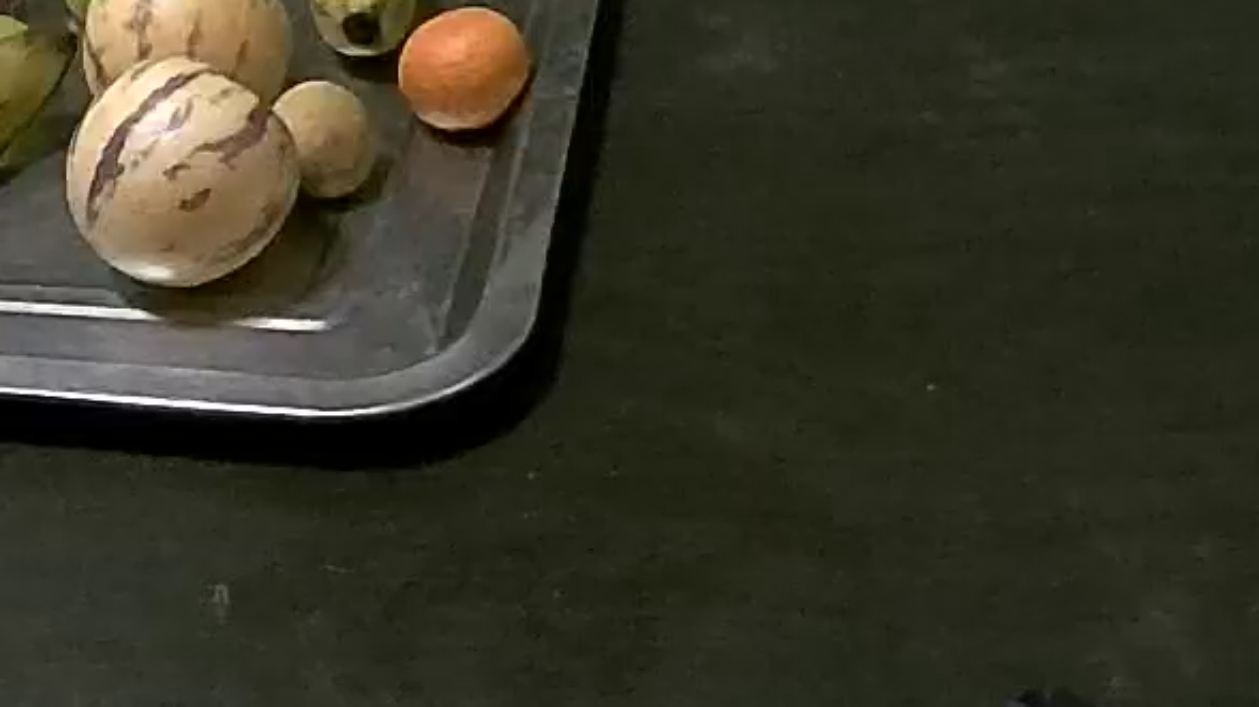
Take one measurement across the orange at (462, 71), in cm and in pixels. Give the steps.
Actual size ≈ 3.4 cm
Edges: (416, 118), (513, 21)
Apparent size = sqrt((513 - 416)^2 + (118 - 21)^2) = 137 px
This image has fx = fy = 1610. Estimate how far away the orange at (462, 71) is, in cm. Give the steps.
Depth = focal length * actual size / apparent size = 1610 * 3.4 / 137 = 40.0 cm
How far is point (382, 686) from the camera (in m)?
0.267
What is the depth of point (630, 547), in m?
0.291
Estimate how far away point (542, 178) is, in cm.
36.4
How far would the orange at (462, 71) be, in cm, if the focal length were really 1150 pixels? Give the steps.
Depth = focal length * actual size / apparent size = 1150 * 3.4 / 137 = 28.5 cm
